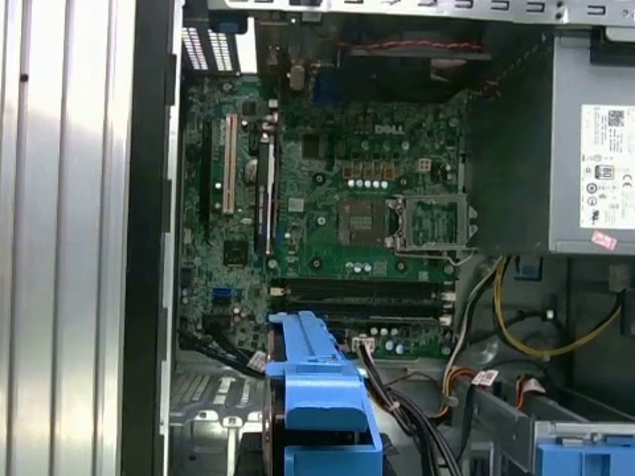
Which is the more distant of the point at (109, 29) and the point at (502, 436)? Return JSON.
=> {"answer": "point at (109, 29)"}
Can you tell if the point at (86, 83) is closer to the camera than the point at (265, 150)? Return JSON.
=> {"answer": false}
How far away from the viewer does the point at (384, 209) sit? In millimeters, please. A rough figure will do. Return JSON.
=> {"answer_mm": 471}
How far apart, point to point, are the point at (236, 161) and the point at (109, 29)? In millimeters, please. A rough figure will do. Return JSON.
=> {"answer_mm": 178}
What's the camera's distance to the point at (509, 110)? In millimeters, please. A rough figure will do. Return JSON.
=> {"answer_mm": 401}
